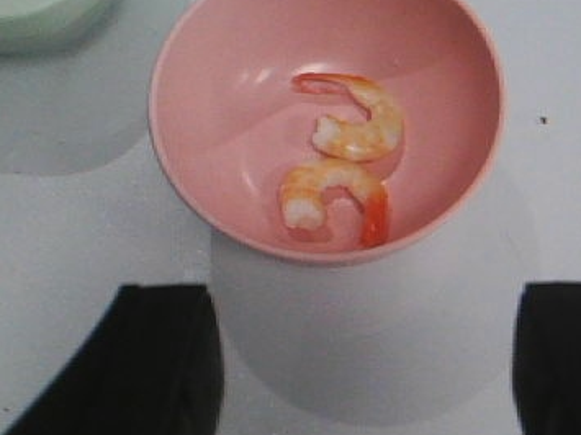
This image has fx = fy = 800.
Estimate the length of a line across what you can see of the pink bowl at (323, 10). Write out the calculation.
Real size ~ 13.3 cm
Edge pixels: (149, 107), (503, 107)
Size in pixels = 503 - 149 = 354 px
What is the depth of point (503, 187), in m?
0.352
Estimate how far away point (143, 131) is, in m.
0.365
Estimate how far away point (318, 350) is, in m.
0.322
